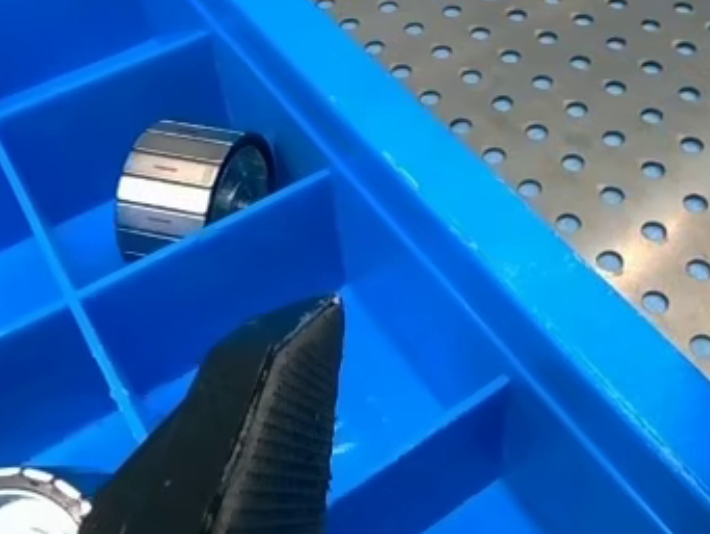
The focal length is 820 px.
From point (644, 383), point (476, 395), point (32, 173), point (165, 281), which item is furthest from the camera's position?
point (32, 173)

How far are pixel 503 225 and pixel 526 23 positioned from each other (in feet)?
0.556

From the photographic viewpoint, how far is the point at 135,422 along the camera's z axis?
132mm

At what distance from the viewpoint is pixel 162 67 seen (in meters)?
0.191

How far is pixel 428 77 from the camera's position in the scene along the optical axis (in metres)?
0.259

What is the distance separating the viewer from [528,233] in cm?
12.3

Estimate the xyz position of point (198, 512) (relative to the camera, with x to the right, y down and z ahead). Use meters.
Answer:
(-0.012, 0.019, 0.067)

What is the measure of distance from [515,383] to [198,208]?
72 millimetres

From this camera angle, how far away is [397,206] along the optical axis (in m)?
0.139

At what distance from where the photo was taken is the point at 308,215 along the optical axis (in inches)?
6.45

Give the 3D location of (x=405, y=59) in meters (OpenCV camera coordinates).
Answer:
(0.017, -0.068, 0.266)

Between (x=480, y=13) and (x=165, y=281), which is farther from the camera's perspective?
(x=480, y=13)

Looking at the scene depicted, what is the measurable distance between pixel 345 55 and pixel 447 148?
0.032m

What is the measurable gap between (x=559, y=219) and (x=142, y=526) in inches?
6.71

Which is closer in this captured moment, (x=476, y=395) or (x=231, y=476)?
(x=231, y=476)

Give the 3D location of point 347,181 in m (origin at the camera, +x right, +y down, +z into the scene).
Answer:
(-0.001, -0.016, 0.153)

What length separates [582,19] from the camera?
0.272 m

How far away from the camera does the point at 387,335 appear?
0.176 metres

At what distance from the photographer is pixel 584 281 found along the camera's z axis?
0.380 feet

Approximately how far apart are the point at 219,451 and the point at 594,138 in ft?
0.621

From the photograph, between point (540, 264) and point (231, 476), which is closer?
point (231, 476)

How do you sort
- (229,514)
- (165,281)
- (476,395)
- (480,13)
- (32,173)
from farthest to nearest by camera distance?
1. (480,13)
2. (32,173)
3. (165,281)
4. (476,395)
5. (229,514)
